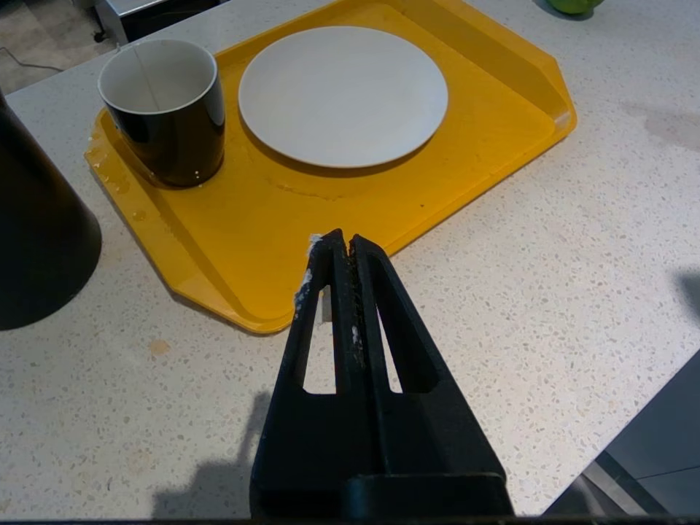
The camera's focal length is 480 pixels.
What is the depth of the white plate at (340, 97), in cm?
48.5
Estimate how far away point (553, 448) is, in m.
0.323
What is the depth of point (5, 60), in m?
1.939
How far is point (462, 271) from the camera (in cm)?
39.5
